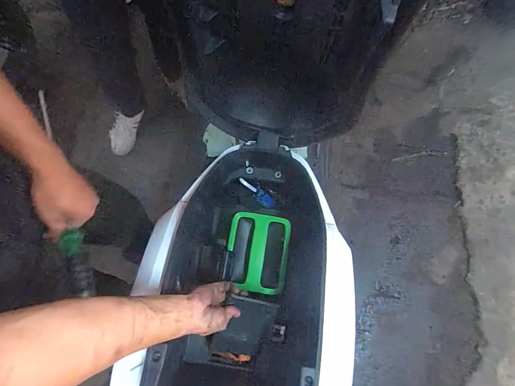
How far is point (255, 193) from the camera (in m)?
0.780
